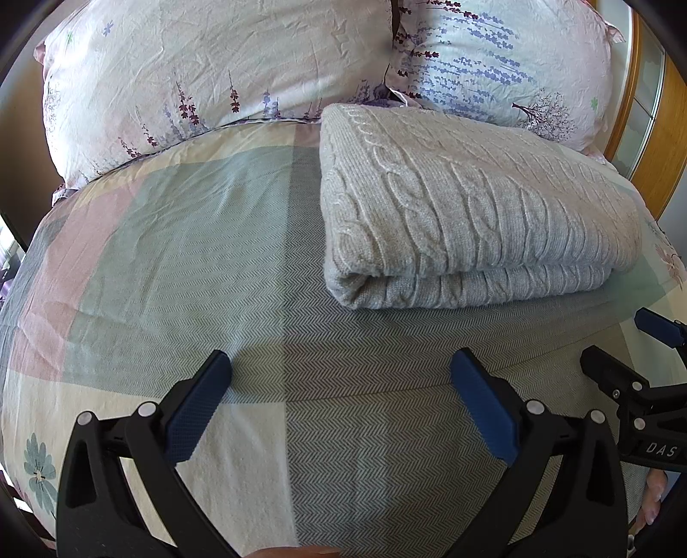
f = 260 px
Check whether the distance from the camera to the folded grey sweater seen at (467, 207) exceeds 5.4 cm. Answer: Yes
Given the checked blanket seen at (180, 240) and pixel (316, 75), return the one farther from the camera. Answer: Pixel (316, 75)
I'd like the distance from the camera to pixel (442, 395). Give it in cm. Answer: 9.3 cm
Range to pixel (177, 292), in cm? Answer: 11.9 cm
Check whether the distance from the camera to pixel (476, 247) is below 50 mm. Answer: No
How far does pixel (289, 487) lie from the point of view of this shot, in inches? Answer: 2.8 in
